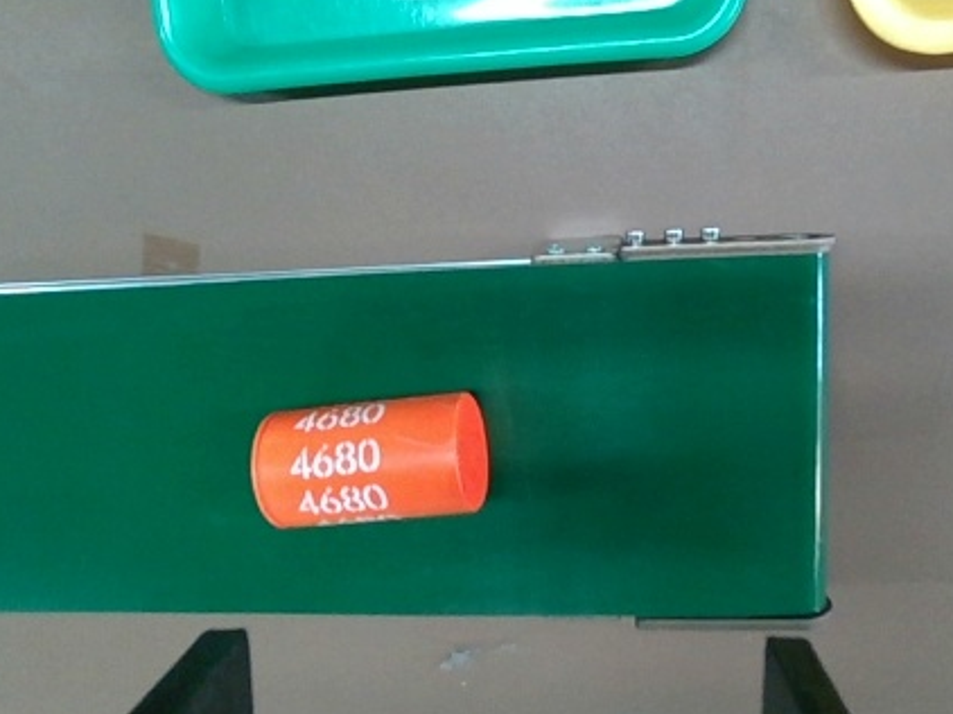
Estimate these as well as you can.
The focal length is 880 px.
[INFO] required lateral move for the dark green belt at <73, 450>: left
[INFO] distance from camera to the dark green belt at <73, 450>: 14.8 inches
